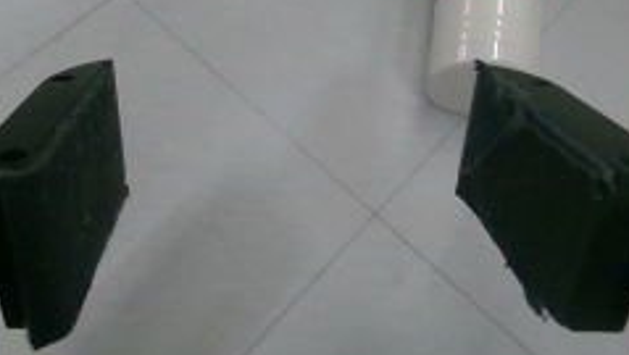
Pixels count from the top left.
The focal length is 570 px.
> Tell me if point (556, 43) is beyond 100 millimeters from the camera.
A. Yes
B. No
A
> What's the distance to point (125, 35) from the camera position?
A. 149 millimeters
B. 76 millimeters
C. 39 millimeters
A
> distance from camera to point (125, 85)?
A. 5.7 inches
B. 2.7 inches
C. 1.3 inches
A
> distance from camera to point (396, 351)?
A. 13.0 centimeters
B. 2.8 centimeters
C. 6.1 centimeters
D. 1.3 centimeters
A
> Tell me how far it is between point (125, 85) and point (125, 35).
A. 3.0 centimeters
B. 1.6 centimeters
B
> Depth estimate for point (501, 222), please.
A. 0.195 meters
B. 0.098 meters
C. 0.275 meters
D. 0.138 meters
B
